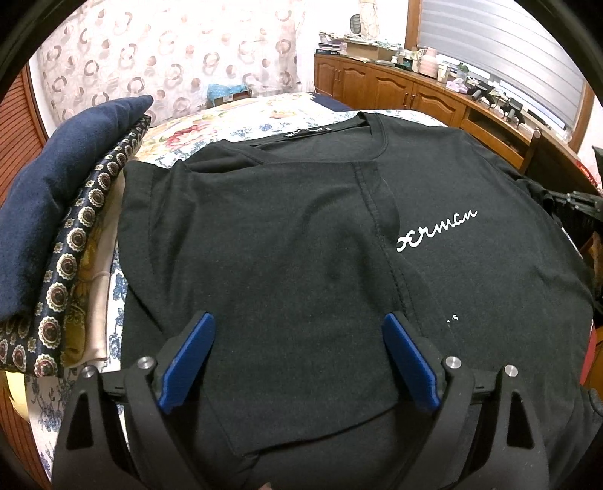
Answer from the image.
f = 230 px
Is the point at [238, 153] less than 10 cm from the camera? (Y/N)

N

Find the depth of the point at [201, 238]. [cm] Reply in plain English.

The camera's distance to the point at [201, 238] comes out to 14.3 cm.

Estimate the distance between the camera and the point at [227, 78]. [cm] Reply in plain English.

The point at [227, 78] sits 143.9 cm from the camera.

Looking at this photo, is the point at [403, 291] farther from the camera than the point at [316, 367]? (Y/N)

Y

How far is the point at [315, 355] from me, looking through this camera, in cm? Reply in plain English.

Along the camera's viewing axis, the point at [315, 355] is 10.1 cm out.

